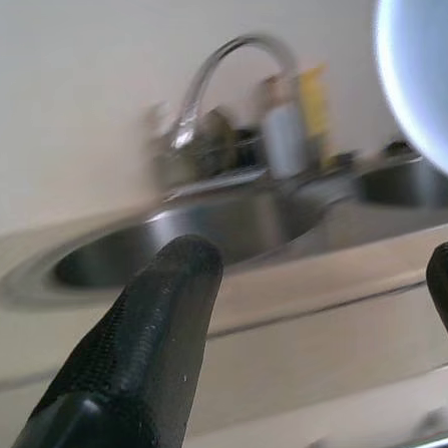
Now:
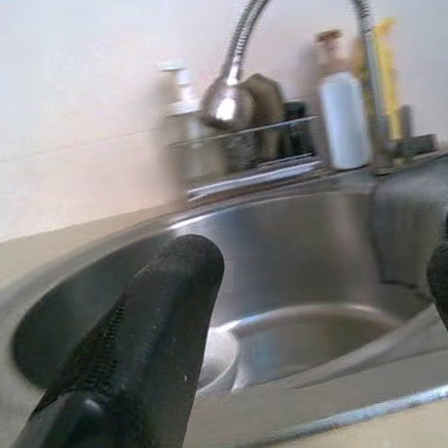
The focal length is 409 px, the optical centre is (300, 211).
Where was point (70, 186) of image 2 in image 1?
[79, 189]
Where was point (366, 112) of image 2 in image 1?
[298, 136]
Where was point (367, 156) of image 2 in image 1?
[302, 167]
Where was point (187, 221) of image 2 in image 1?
[165, 215]
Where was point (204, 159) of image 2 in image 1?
[179, 169]
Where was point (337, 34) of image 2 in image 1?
[274, 80]
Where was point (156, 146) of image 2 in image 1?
[144, 159]
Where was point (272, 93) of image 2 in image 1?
[227, 122]
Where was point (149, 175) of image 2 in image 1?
[139, 181]
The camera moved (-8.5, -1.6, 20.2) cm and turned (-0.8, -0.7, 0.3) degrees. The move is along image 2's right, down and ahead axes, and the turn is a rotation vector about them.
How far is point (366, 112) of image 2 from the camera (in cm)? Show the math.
In image 1: (298, 136)
Lens distortion: small
Corrected for the turn = (298, 136) rotated by (0.8, 0.7, -0.3) degrees = (303, 130)
Shift in x = 303 - 366 = -63 px
Pixels from centre = 303 - 300 = 3 px
Depth = (focal length × move right - pixels from centre × move ahead) / shift = (409 × (-8.5) - 3 × 20.2) / (-63) = (-3476.5 - 60.6) / (-63) = -3537.1 / (-63) = 56.1 cm
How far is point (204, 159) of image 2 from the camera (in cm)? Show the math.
In image 1: (179, 169)
Lens distortion: small
Corrected for the turn = (179, 169) rotated by (0.8, 0.7, -0.3) degrees = (184, 164)
Shift in x = 184 - 204 = -20 px
Pixels from centre = 184 - 300 = -116 px
Depth = (focal length × move right - pixels from centre × move ahead) / shift = (409 × (-8.5) - (-116) × 20.2) / (-20) = (-3476.5 - (-2343.2)) / (-20) = -1133.3 / (-20) = 56.7 cm
